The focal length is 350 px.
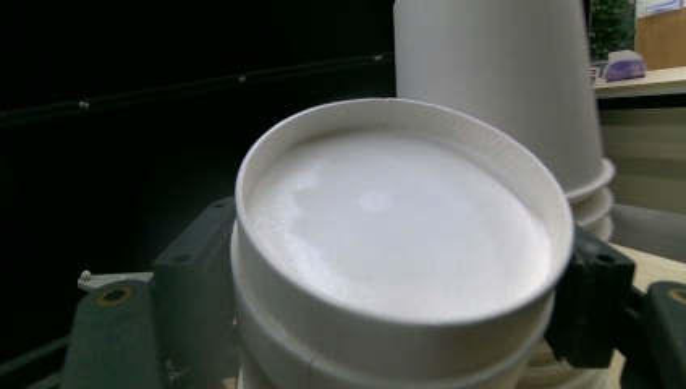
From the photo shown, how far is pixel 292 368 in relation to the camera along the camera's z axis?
6.4 centimetres

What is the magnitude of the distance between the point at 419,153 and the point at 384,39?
4.529 ft

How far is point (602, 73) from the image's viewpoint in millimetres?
1640

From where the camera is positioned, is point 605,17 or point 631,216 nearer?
point 631,216

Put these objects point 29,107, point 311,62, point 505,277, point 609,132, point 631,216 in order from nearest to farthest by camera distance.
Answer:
point 505,277, point 29,107, point 311,62, point 609,132, point 631,216

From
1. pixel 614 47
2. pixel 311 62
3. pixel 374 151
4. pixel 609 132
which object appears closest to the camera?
pixel 374 151

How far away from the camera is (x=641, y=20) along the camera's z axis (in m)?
3.459

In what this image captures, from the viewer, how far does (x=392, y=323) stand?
0.055 meters

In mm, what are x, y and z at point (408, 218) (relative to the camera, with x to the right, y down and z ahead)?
(16, 6, 84)

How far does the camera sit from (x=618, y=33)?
3475 mm

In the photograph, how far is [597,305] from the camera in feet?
0.228

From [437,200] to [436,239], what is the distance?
0.039 ft

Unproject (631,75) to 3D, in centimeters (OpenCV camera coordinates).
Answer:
(126.6, -51.8, 152.6)

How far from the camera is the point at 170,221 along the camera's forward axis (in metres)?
1.170

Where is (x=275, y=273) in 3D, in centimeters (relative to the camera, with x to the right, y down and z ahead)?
(-1.1, 1.3, 5.9)

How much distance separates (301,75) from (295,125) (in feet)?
4.046

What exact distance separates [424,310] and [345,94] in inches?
51.96

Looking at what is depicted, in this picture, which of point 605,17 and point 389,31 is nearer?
point 389,31

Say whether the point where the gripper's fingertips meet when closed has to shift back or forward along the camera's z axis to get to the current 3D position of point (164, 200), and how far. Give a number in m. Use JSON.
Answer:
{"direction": "forward", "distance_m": 1.038}

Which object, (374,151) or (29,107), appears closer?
(374,151)

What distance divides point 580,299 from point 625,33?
467.6 cm

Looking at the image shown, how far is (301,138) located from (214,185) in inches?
46.75

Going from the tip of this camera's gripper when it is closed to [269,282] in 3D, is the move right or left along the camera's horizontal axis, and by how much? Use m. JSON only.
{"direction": "left", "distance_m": 0.022}

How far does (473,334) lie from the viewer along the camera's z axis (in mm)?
57

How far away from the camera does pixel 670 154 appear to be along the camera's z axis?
129.5 centimetres

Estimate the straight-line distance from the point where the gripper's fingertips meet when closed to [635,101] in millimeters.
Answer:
1287

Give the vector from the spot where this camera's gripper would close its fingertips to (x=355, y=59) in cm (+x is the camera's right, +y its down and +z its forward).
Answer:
(3.9, -51.1, 120.4)
